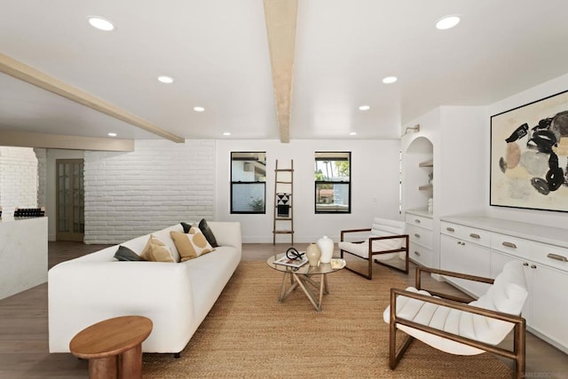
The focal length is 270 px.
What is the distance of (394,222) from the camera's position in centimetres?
421

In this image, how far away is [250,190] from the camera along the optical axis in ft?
20.1

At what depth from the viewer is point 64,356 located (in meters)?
2.01

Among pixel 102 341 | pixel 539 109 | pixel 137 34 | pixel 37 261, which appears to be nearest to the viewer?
pixel 102 341

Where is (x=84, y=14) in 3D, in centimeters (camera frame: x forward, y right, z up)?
(162, -121, 107)

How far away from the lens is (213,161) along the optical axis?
6031 mm

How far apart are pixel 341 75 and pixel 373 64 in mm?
311

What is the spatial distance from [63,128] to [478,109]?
6499 millimetres

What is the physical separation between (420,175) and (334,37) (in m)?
3.60

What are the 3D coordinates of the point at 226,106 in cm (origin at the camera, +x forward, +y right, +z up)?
(349, -75, 110)

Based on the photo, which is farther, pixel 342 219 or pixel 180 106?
pixel 342 219

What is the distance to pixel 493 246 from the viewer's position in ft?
8.85

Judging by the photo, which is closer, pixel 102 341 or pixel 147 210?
pixel 102 341

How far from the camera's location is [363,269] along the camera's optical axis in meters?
4.07

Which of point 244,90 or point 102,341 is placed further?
point 244,90

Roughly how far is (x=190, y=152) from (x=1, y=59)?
3926 mm

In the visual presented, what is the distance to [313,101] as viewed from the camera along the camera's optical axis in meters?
3.30

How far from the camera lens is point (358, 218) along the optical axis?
6.08 metres

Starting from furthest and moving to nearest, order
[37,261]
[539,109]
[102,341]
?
1. [37,261]
2. [539,109]
3. [102,341]

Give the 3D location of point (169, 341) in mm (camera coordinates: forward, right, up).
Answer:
(1854, -797, -1060)

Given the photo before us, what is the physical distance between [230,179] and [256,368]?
15.1ft

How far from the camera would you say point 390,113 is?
387 centimetres

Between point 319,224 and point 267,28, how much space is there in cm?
489
